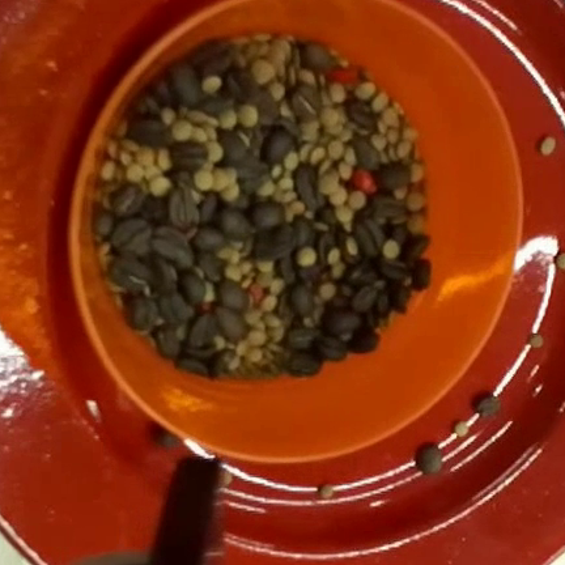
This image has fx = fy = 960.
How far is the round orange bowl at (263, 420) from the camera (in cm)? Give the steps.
True size ~ 13.3 cm
Edge pixels: (69, 223), (521, 223)
Apparent size = 521 - 69 = 452 px
Depth = focal length * true size / apparent size = 960 * 13.3 / 452 = 28.2 cm
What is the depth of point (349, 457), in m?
0.299
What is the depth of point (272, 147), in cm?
25.4
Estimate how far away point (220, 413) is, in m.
0.268
